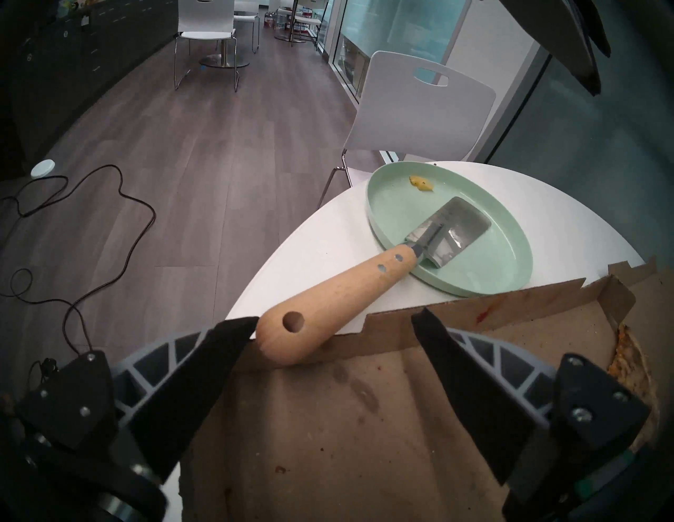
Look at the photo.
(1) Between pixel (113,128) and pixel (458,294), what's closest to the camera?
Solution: pixel (458,294)
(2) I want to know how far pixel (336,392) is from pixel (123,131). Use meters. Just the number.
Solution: 2.19
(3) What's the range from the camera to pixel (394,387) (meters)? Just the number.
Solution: 0.15
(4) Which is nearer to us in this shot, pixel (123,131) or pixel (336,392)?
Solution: pixel (336,392)
